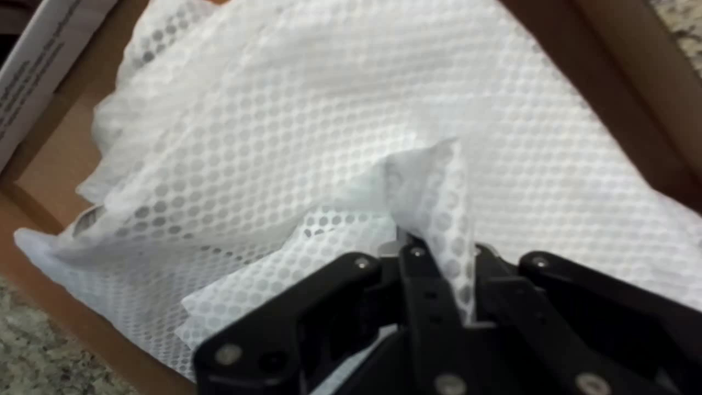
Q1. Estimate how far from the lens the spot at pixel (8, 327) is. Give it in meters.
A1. That's 0.309 m.

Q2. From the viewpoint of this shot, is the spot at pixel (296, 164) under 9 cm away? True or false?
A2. False

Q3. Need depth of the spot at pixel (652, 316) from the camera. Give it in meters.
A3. 0.098 m from the camera.

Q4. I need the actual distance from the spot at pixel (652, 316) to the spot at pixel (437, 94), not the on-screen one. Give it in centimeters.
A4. The distance is about 11.5 cm.

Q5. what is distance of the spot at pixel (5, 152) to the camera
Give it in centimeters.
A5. It's roughly 24.5 cm from the lens.

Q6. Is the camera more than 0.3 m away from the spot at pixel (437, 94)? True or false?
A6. False

